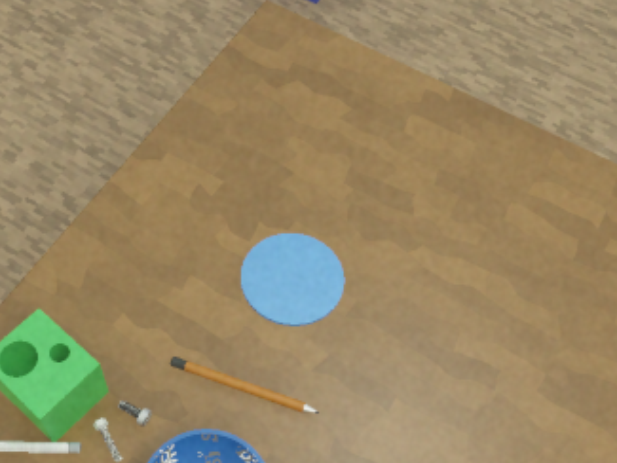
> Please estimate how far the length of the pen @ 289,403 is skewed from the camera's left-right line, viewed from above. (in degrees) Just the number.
18
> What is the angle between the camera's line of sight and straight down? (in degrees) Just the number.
32
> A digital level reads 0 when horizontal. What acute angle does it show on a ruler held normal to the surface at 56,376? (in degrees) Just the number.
90
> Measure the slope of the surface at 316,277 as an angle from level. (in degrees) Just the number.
0
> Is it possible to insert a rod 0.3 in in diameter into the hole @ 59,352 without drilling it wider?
yes
